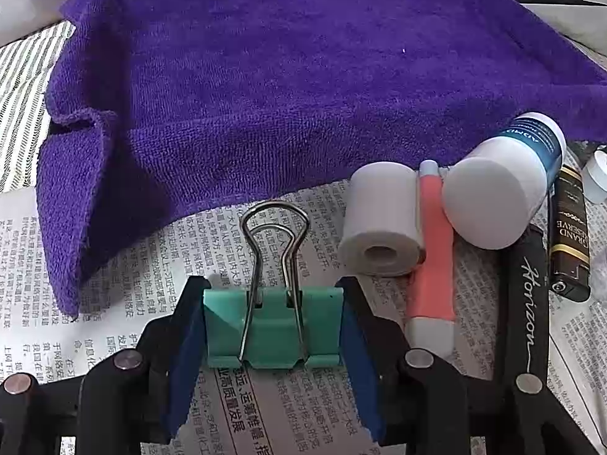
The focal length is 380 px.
Along the camera's left-right direction, which way would the pink tube have to move to get closer to the green binder clip: left or right? left
Which way would a fan aimed from the white tape roll at the green binder clip push the air, left or right as seen by the camera? left
Would someone who claims the pink tube lies left of the image centre be mistaken? yes
